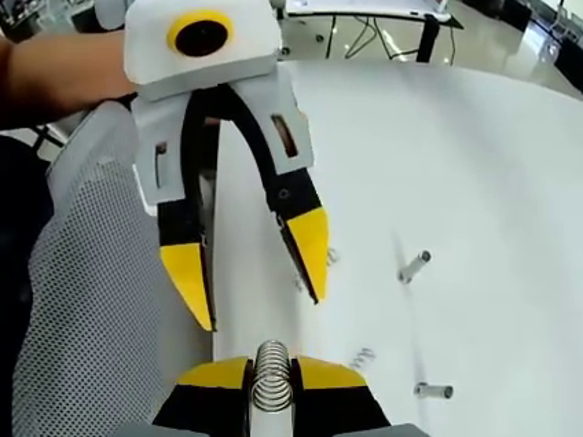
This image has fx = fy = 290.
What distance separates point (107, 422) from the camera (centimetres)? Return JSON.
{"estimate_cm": 15.8}
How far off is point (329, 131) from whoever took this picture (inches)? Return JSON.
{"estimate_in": 15.7}
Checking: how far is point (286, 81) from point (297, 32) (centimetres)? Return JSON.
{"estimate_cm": 246.7}
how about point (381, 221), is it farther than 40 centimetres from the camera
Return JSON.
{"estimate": false}
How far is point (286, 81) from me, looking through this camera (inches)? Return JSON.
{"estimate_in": 5.9}
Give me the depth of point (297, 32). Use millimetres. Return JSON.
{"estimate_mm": 2108}
